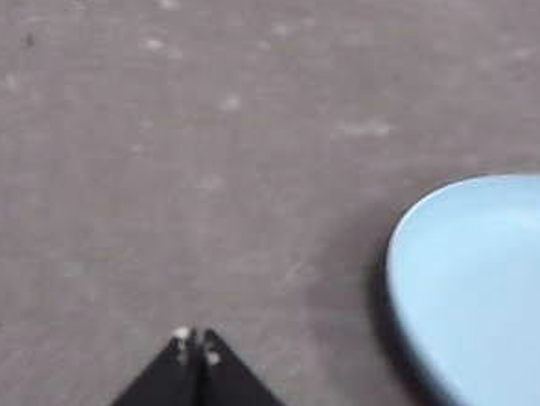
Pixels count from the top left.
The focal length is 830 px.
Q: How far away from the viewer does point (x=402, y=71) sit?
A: Roughly 56.6 centimeters from the viewpoint.
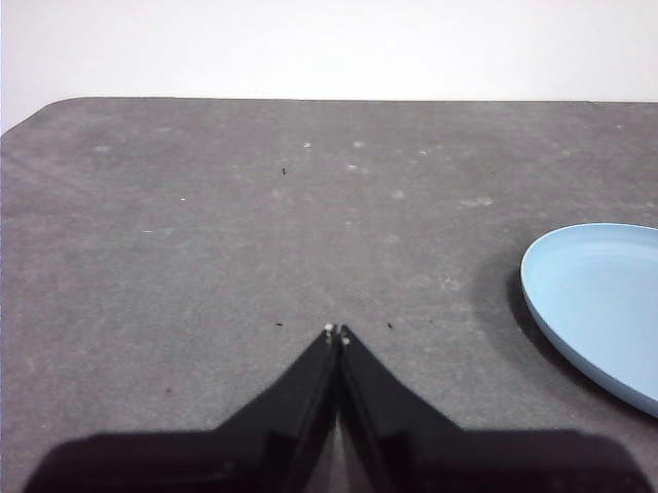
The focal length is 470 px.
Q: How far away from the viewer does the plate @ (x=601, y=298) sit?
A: Roughly 33.7 centimeters from the viewpoint.
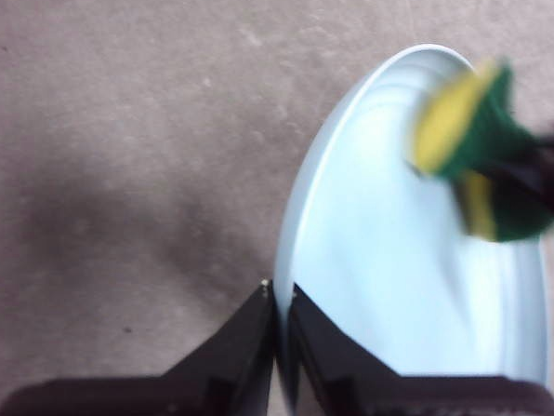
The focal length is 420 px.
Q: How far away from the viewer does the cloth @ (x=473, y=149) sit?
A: Roughly 20.0 centimeters from the viewpoint.
